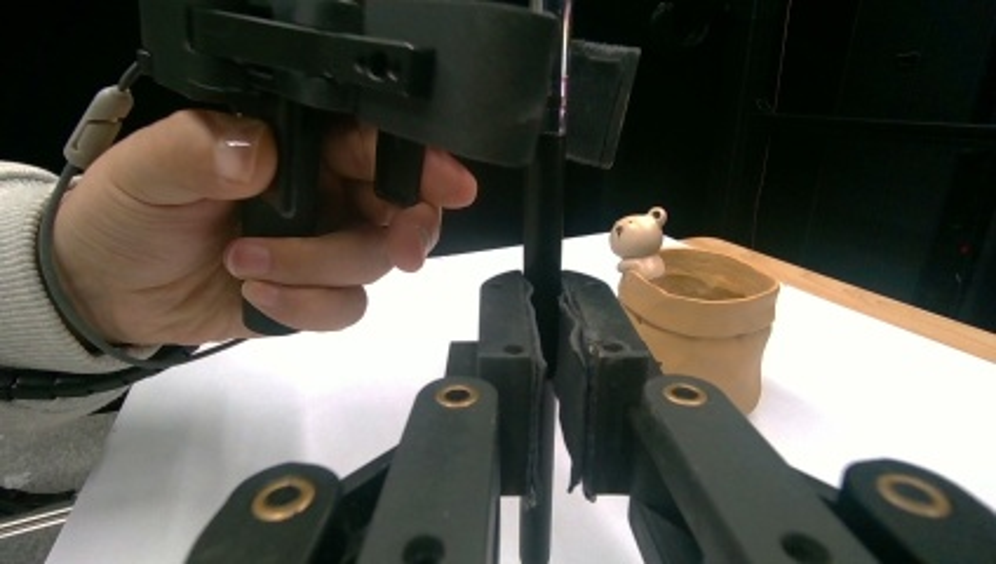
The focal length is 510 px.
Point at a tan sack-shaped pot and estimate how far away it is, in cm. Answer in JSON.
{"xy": [701, 311], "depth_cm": 23.0}
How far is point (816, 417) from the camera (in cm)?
27.2
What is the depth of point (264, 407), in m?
0.284
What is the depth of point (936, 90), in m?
1.142
